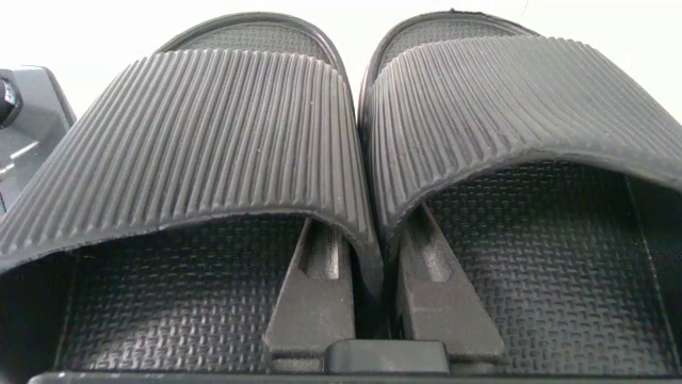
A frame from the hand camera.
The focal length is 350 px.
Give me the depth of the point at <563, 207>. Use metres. 0.126 meters
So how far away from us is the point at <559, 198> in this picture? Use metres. 0.128 meters
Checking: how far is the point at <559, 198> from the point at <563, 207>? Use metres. 0.003 meters
